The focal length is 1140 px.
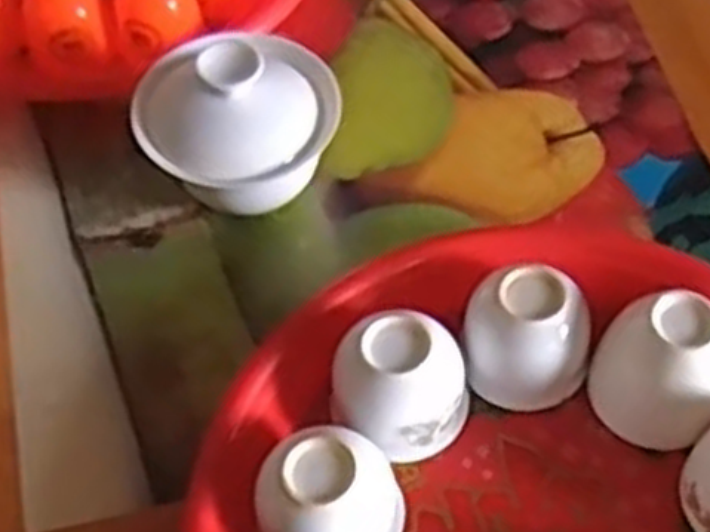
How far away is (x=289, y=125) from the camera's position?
471 millimetres

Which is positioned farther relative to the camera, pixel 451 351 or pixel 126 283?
pixel 126 283

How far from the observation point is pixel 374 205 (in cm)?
51.5

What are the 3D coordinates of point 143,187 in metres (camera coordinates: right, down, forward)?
(-0.094, -0.035, 0.527)

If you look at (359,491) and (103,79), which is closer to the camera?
(359,491)

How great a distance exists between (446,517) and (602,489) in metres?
0.062

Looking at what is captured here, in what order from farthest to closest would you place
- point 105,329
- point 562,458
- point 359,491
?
point 105,329 → point 562,458 → point 359,491

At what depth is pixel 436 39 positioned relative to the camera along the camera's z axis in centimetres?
57.6

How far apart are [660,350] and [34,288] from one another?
263mm

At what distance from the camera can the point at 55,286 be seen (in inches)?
19.54

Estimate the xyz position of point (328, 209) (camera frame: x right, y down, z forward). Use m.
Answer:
(-0.012, -0.025, 0.520)

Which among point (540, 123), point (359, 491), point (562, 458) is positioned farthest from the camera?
point (540, 123)

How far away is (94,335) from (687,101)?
0.295 meters

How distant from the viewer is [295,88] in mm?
477

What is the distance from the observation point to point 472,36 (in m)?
0.577

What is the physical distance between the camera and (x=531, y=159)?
1.733 feet

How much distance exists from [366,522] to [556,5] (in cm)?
30.9

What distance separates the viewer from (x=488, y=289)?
0.440 meters

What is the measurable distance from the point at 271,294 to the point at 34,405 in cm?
10.5

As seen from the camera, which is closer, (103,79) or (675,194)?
(675,194)

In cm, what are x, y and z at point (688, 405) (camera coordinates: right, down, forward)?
(12.5, 5.2, 41.4)

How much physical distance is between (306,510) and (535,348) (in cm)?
10.8

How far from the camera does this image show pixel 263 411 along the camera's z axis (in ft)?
1.413
